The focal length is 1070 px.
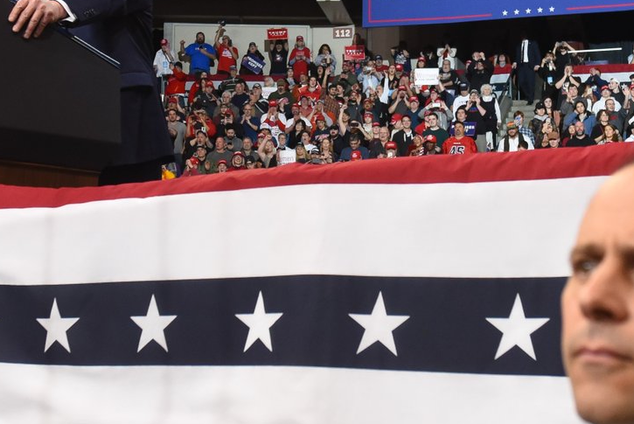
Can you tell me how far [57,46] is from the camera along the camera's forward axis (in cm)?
265

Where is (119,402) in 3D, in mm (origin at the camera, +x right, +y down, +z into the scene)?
(-444, 428, 2425)

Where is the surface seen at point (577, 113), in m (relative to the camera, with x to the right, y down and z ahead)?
(3.05, -1.16, 12.40)

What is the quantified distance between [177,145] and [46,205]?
12229mm

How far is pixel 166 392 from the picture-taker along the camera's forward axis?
2.36 metres

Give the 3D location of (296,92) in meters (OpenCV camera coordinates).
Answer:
(-0.31, -1.78, 15.80)

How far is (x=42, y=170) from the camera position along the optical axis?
2.80m

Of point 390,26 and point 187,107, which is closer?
point 187,107

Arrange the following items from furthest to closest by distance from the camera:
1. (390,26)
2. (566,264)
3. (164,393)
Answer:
(390,26) → (164,393) → (566,264)

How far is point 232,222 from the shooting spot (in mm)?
2340

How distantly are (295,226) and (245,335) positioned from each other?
0.25 meters

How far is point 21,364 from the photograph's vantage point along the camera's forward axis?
2594mm

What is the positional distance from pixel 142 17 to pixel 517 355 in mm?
1573

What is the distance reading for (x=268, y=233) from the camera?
2.28 metres

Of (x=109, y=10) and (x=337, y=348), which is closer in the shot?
(x=337, y=348)

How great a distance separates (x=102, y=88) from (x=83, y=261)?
49 cm

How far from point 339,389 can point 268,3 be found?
20348mm

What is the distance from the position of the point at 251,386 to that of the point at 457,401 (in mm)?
465

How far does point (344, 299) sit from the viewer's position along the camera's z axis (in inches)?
84.7

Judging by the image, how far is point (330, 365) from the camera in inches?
84.5

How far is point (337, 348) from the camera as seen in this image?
2.14 metres

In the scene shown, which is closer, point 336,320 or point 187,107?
point 336,320

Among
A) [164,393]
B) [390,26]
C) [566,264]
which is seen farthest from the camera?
[390,26]
